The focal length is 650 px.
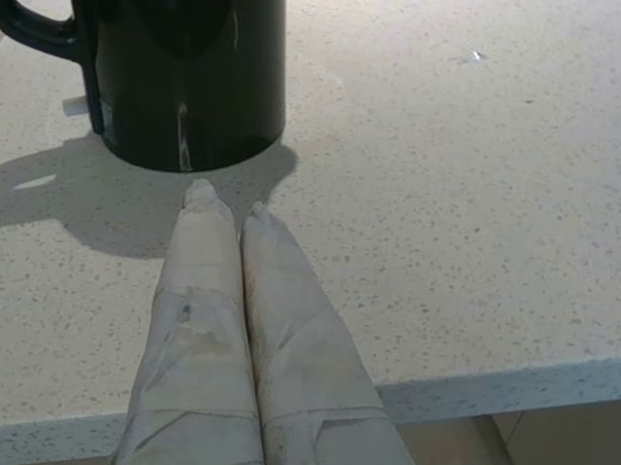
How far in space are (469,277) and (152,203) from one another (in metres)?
0.195

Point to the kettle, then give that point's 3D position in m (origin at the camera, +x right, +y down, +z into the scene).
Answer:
[178, 29], at (-0.077, -0.118, 0.379)

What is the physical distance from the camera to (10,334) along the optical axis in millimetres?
323

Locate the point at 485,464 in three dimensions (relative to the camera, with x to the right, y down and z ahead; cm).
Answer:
(29.6, 40.5, 117.8)

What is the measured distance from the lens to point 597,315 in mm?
370

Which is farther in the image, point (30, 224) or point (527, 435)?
point (527, 435)

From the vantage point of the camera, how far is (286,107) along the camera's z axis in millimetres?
507

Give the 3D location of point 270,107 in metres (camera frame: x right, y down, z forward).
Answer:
(-0.029, -0.084, 0.448)

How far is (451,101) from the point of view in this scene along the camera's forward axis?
0.522 m

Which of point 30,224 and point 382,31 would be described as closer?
point 30,224

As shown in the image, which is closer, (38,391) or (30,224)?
(38,391)

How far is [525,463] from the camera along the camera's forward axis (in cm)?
113.3

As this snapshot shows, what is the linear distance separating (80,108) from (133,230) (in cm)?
16.0

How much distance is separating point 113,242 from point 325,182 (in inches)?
5.69

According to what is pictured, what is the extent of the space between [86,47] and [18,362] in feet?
0.682

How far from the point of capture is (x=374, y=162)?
0.460m

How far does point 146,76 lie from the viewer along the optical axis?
395 mm

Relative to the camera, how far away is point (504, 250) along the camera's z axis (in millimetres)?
404
